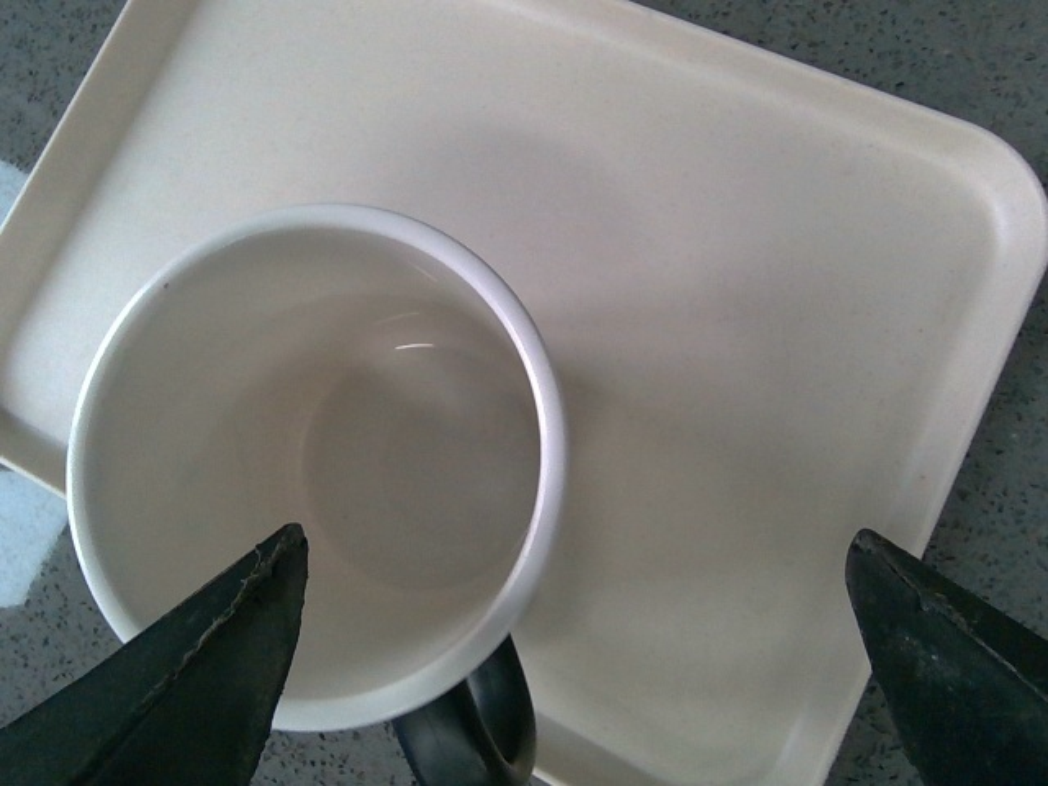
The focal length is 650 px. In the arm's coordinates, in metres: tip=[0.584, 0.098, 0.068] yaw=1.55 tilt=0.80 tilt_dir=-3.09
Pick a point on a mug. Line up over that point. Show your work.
Mug: at (329, 369)
Going straight down, the gripper lands at: (571, 563)
Offset right in the image ≈ -0.074 m
Offset up in the image ≈ 0.057 m
Image right, in the arm's axes = (cos(yaw), sin(yaw)) = (cos(1.55), sin(1.55)) = (0.021, 1.000)
Image up, in the arm's axes = (-sin(yaw), cos(yaw)) = (-1.000, 0.021)
Move = offset right × image right + offset up × image up = -0.074 × (0.021, 1.000) + 0.057 × (-1.000, 0.021) = (-0.059, -0.073) m
Target = tip + move = (0.584, 0.098) + (-0.059, -0.073) = (0.525, 0.025) m
Distance to move = √((-0.059)² + (-0.073)²) = 0.094 m
Lined up before moving (within 0.02 m)? 0.094 ≥ 0.02, so no
